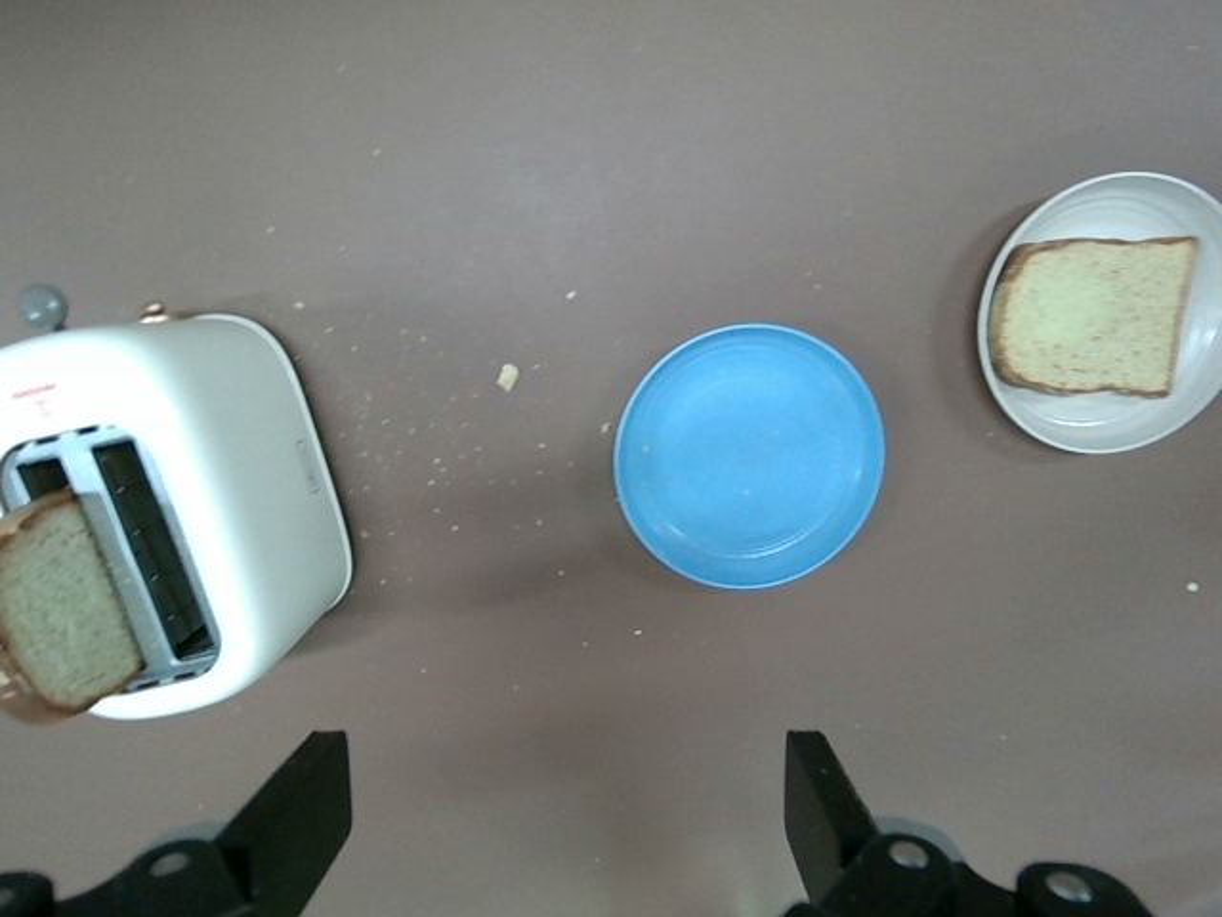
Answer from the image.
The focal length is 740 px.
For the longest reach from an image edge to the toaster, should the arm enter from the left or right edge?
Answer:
Right.
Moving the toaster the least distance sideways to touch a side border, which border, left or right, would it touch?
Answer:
Left.
